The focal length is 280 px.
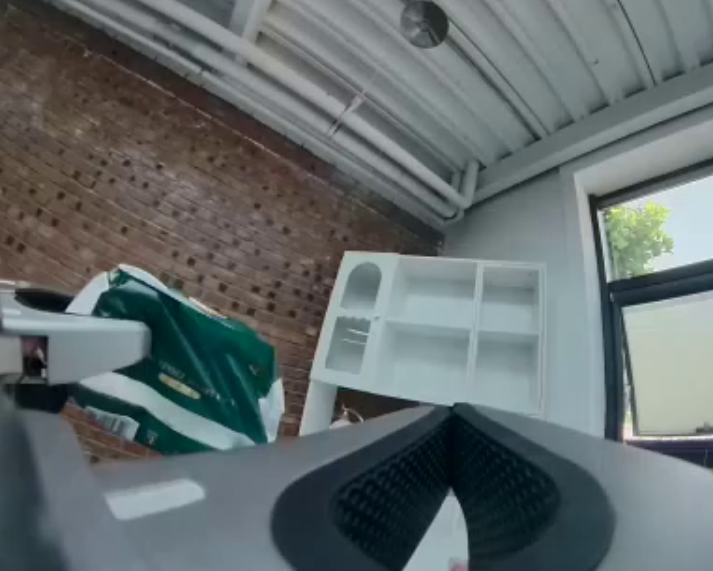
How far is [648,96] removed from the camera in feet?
2.47

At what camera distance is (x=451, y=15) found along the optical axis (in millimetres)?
991

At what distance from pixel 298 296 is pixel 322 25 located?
4.959 feet

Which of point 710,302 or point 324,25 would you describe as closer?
point 710,302

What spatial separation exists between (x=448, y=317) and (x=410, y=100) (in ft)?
4.49

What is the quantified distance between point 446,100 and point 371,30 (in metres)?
0.60

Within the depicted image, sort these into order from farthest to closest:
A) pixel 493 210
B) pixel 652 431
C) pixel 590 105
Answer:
pixel 493 210 > pixel 590 105 > pixel 652 431

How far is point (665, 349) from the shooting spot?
2.801 feet

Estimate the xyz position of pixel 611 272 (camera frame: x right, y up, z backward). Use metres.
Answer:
(1.387, 0.055, -1.140)

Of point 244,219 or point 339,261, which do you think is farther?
point 339,261

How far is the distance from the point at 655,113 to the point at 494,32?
0.95 m

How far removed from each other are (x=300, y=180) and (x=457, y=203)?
3.327ft

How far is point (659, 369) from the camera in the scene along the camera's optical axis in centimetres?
86.6

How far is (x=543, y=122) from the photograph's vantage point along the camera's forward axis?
1.30 m

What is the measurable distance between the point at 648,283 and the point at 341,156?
1.91 meters

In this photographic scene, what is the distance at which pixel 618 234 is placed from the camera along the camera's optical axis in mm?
1172

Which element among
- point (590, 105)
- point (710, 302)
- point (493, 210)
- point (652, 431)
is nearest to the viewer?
point (710, 302)

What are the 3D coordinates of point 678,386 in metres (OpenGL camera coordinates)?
(1.510, -0.563, -0.763)

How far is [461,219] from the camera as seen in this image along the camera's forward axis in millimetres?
2087

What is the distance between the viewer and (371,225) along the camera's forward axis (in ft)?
6.29

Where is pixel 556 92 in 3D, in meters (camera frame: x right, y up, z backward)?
(1.030, 1.091, -1.083)

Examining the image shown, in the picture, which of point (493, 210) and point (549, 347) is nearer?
point (549, 347)

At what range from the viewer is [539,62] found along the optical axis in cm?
98.8
